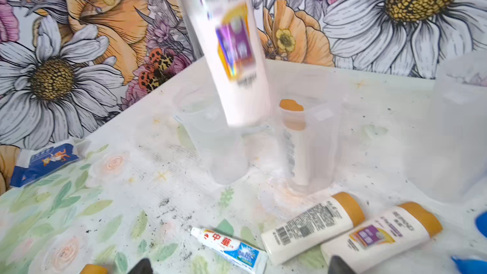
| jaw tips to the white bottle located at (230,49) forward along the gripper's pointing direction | 3.1 inches |
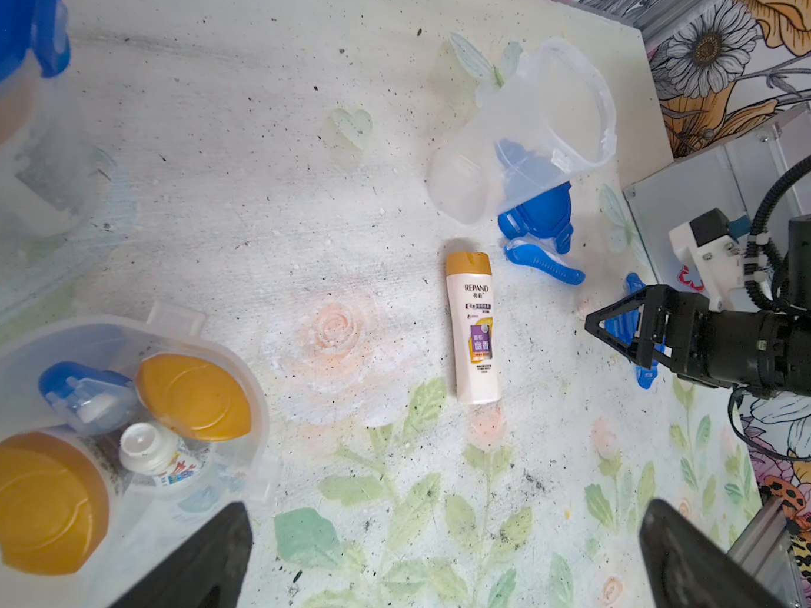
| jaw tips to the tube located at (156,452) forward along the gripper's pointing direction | 1.9 inches |
